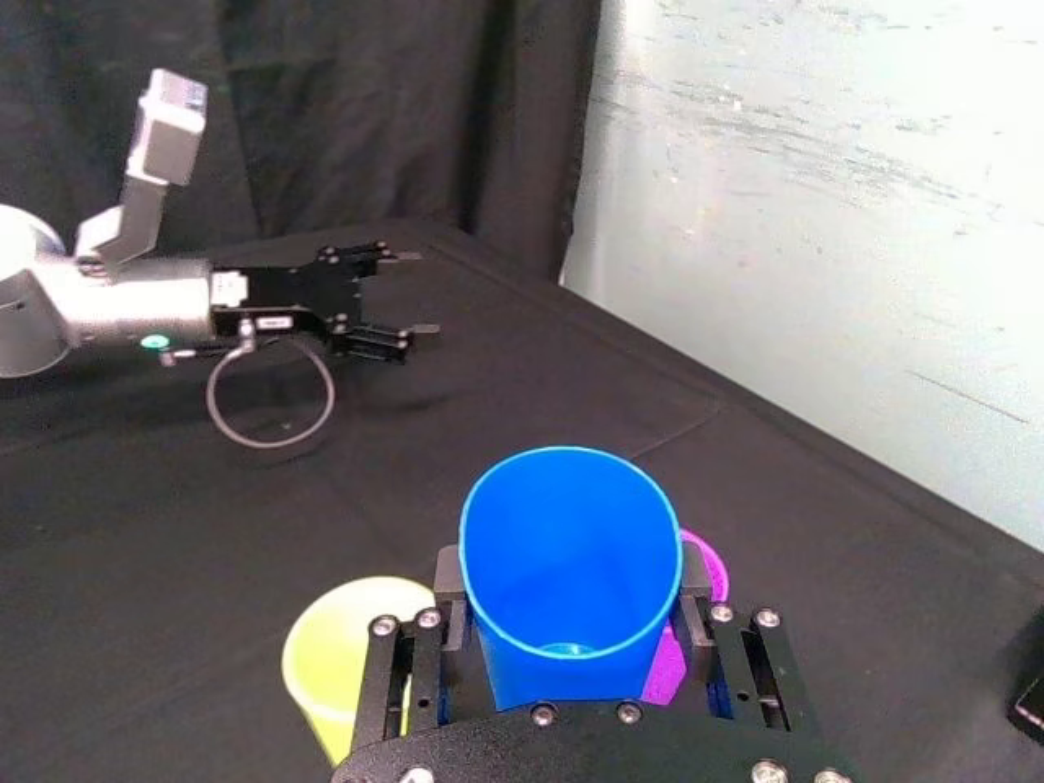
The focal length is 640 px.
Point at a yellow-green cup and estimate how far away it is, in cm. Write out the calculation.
Pixel: (351, 645)
Opposite edges: (305, 716), (383, 576)
Size in the image = √((383 - 305)² + (716 - 576)²) = 160 px
Physical size ≈ 6.2 cm
Depth = focal length · physical size / size in the image = 640 · 6.2 / 160 = 24.8 cm
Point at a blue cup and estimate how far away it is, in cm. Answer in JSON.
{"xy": [568, 571], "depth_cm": 20.3}
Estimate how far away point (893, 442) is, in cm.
75.7
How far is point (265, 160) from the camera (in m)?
0.78
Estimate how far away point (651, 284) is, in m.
1.01
